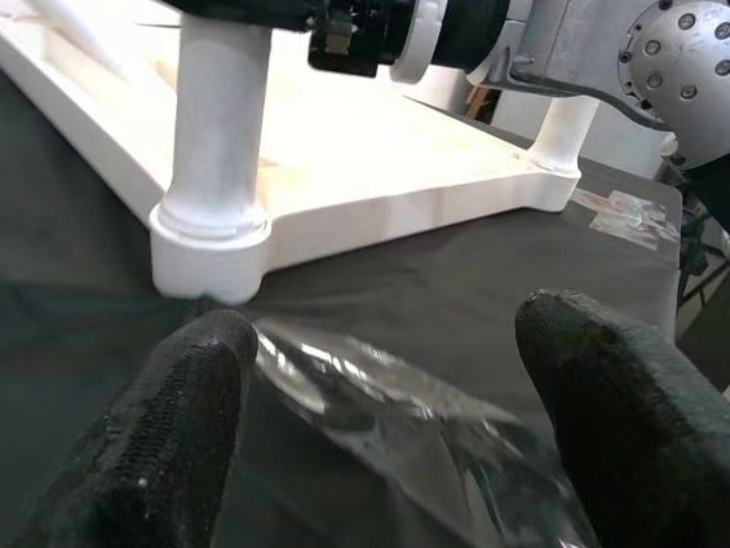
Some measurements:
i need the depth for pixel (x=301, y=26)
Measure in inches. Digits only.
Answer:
7.6
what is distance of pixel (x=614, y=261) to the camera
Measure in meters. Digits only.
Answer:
0.443
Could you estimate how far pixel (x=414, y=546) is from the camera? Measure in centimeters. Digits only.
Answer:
18.3
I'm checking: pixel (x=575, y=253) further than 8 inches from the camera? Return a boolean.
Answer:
True
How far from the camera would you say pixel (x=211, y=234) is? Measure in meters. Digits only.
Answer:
0.263
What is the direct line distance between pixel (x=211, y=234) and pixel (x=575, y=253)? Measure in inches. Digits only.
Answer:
12.2
